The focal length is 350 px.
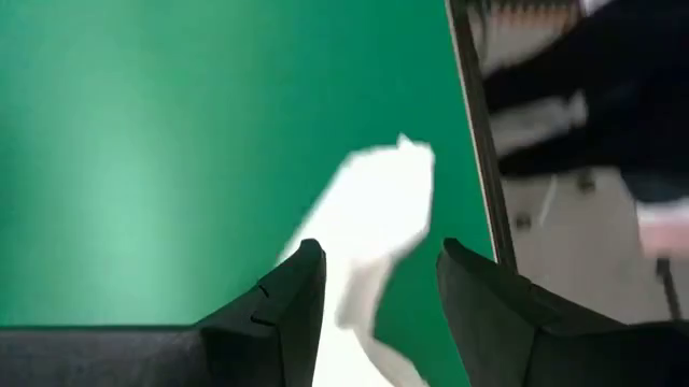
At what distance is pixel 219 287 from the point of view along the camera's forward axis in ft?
0.837

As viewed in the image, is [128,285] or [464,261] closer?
[464,261]

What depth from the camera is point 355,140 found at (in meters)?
0.303

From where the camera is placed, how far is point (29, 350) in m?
0.036

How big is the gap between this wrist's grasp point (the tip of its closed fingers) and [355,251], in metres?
0.152

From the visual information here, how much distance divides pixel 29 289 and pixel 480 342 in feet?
0.899

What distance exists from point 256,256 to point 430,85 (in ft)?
0.730

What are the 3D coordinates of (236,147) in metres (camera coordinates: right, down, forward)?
(-0.087, -0.038, 0.271)

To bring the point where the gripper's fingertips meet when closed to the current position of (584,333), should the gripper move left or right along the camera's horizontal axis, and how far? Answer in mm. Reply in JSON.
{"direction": "right", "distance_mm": 23}

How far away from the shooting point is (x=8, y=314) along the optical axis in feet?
0.704

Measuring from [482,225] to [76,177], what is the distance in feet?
1.083

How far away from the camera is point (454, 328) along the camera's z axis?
0.091 metres

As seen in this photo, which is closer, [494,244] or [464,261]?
[464,261]

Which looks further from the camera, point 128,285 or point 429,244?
point 429,244

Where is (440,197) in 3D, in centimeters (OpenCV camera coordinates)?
(8.5, 0.0, 32.1)

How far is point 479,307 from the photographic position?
76 mm

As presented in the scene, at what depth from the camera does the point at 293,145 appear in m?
0.285

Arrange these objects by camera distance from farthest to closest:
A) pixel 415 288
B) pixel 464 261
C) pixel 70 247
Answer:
pixel 415 288 → pixel 70 247 → pixel 464 261

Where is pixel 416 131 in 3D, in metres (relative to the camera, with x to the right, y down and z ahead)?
(0.063, -0.060, 0.322)

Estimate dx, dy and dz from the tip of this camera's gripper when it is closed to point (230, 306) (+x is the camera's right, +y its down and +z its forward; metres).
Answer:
(-0.032, 0.002, -0.044)

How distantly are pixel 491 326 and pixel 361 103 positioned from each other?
261 mm

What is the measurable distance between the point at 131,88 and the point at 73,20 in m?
0.059

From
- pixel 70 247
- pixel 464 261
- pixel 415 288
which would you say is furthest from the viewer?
pixel 415 288

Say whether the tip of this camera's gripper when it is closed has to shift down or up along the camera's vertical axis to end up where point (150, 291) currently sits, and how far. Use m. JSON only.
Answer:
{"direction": "down", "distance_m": 0.047}

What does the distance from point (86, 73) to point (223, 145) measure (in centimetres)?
10.4

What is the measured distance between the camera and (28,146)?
0.228 m

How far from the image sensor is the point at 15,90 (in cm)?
23.0
